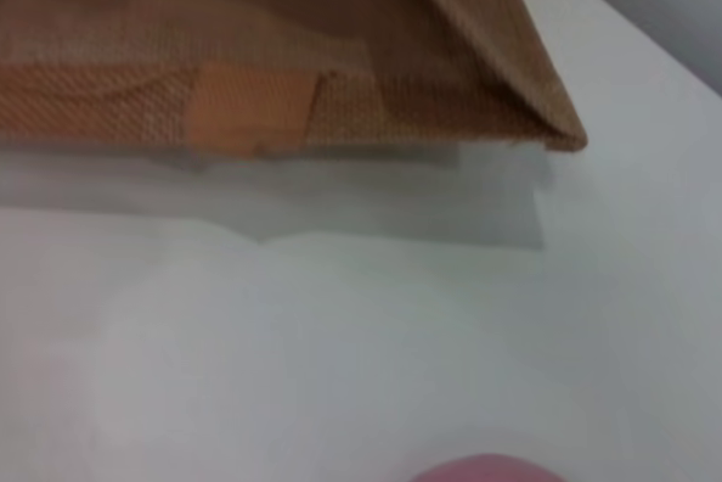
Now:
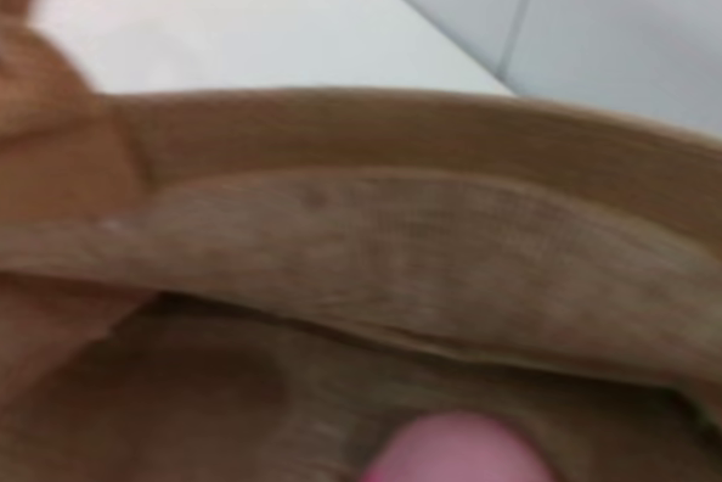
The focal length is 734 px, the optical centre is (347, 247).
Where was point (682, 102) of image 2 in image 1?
out of view
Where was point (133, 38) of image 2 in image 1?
out of view
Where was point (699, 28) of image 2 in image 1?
out of view
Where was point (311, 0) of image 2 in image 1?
out of view
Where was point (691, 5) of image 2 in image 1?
out of view
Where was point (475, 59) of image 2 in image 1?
out of view
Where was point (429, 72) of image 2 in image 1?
out of view
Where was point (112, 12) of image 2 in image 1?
out of view
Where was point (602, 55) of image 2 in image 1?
out of view
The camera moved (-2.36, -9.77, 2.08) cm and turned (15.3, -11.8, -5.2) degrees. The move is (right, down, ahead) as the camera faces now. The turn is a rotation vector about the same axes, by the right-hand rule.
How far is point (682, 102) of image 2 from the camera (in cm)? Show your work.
Match in image 1: out of view, so can't triangulate
Depth ~ 37.2 cm
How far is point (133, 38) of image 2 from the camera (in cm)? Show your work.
Match in image 1: out of view, so can't triangulate
Depth ~ 50.8 cm
